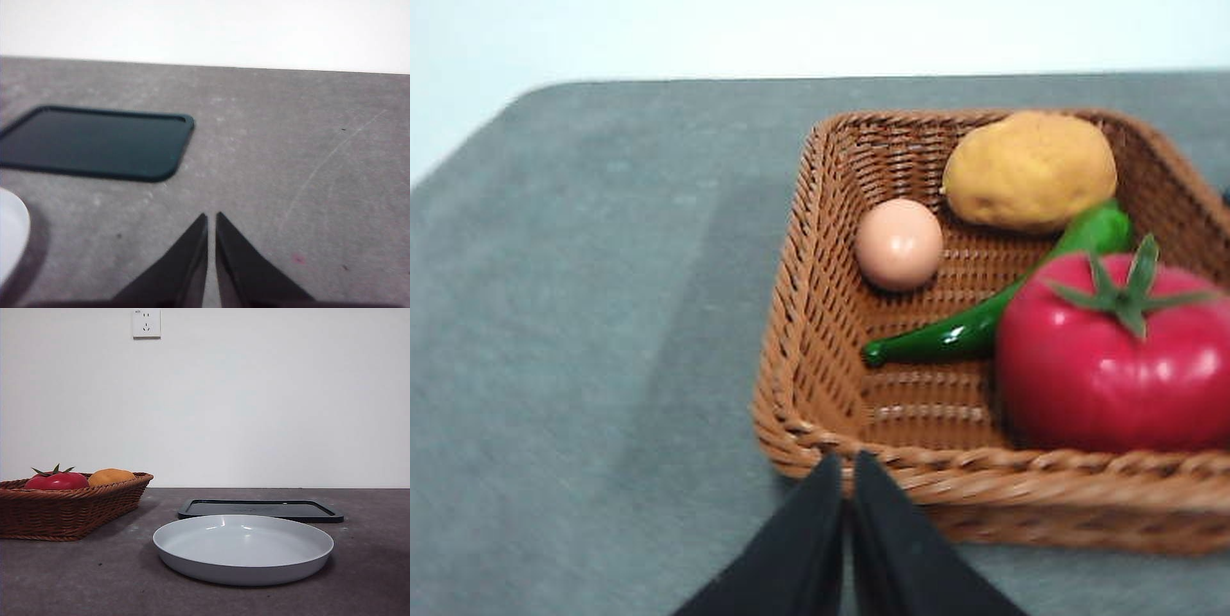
Input: Estimate how far the small pale pink fruit seen at x=898, y=243 lies from the tomato seen at x=1127, y=357 in the physical scene. In cm, please. Leave out the unit.
Output: 13.9
Input: Which is farther away in this picture, the small pale pink fruit seen at x=898, y=243 or the tomato seen at x=1127, y=357?
Output: small pale pink fruit
Input: Which is nearer in depth, the brown wicker basket seen at x=804, y=315 or the orange-yellow fruit seen at x=1030, y=166?
Output: brown wicker basket
